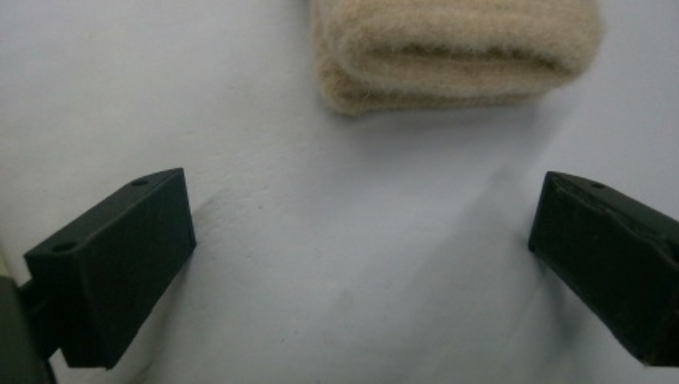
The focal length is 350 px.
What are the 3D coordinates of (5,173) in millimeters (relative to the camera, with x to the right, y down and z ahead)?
(-98, -5, 101)

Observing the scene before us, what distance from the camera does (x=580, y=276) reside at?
7.0 centimetres

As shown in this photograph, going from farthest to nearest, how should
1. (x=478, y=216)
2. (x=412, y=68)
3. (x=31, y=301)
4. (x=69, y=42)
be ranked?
(x=69, y=42), (x=478, y=216), (x=412, y=68), (x=31, y=301)

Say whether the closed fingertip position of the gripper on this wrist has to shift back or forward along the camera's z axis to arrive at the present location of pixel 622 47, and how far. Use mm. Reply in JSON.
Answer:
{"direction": "forward", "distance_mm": 19}

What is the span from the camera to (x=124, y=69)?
0.12 metres

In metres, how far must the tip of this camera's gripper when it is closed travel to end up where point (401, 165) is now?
0.01

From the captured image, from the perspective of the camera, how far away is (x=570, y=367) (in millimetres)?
85

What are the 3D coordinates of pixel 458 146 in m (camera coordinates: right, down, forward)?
(0.038, -0.015, 0.110)

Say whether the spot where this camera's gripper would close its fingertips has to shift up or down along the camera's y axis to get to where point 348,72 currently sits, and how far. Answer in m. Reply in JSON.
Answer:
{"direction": "up", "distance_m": 0.029}

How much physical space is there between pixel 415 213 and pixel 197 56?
0.302 feet

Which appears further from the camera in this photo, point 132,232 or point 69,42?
point 69,42

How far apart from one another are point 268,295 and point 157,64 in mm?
89

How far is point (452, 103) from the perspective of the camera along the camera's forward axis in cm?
11.2

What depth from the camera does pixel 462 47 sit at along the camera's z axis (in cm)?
7.5

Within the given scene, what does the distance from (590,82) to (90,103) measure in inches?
6.74

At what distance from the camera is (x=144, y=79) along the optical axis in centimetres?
11.7

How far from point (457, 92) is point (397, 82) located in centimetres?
1.6

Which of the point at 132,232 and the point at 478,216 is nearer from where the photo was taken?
the point at 132,232

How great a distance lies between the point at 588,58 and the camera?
80mm

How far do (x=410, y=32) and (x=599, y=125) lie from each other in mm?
86

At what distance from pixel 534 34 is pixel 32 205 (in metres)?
0.14

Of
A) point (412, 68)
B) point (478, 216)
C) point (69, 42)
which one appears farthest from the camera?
point (69, 42)

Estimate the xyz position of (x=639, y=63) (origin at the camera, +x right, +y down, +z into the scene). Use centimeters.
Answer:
(11.1, -4.8, 12.8)

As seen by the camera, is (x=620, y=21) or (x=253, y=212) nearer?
(x=253, y=212)

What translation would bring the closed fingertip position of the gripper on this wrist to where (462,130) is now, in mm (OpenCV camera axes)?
(30, -22, 1)

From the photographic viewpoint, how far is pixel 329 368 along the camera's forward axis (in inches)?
3.27

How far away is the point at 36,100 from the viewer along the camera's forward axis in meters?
0.11
